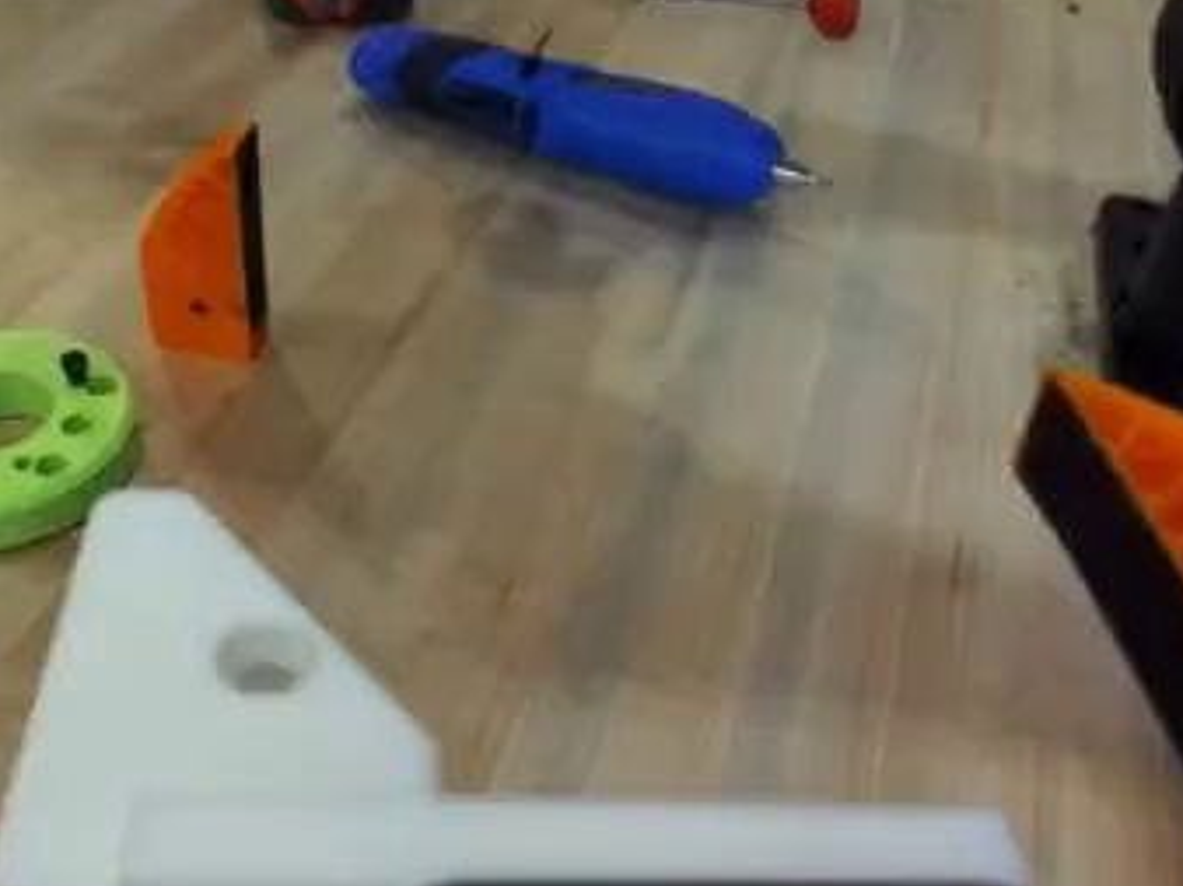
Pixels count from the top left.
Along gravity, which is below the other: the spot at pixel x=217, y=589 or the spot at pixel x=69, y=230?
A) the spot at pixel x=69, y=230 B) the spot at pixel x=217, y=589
A
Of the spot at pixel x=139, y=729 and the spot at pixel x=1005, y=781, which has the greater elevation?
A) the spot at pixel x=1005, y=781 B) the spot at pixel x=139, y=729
B
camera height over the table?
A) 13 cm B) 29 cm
B
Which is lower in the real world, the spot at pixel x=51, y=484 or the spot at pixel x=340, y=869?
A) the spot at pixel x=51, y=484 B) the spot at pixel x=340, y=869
A
